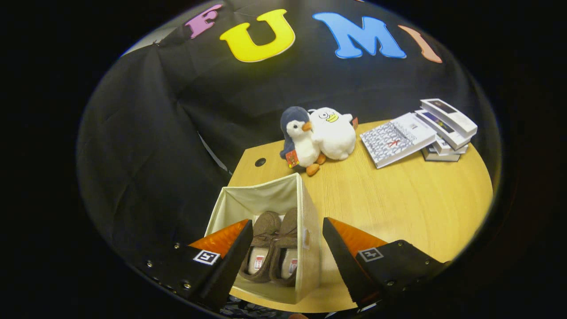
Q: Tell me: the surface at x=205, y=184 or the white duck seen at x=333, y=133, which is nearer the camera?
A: The white duck seen at x=333, y=133
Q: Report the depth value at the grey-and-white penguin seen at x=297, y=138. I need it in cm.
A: 42.3 cm
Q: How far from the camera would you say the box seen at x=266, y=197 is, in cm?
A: 30.5 cm
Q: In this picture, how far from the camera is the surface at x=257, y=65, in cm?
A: 45.2 cm
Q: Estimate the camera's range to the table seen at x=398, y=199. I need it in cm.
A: 29.0 cm
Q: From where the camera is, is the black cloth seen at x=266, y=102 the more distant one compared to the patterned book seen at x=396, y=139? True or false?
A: True
